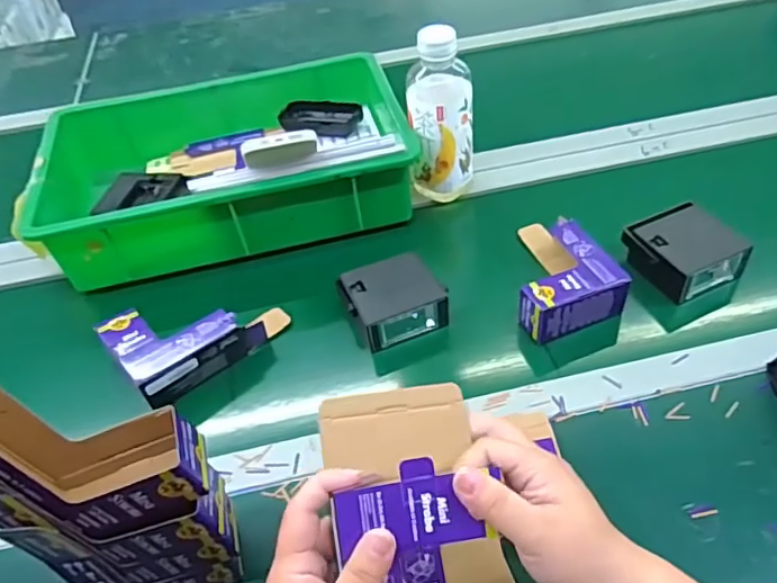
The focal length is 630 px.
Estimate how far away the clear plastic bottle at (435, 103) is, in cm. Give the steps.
Edges: (440, 24), (439, 203)
True span ~ 20.1 cm
Span in the image = sqrt((440 - 439)**2 + (203 - 24)**2) = 179 px
Distance from the camera = focal length * true span / span in the image = 630 * 20.1 / 179 = 70.7 cm
